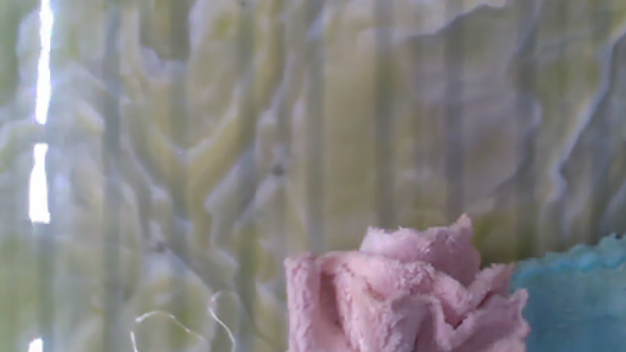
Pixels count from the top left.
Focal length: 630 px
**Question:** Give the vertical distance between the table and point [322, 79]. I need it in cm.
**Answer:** 0.0 cm.

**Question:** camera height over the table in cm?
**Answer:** 35.2 cm.

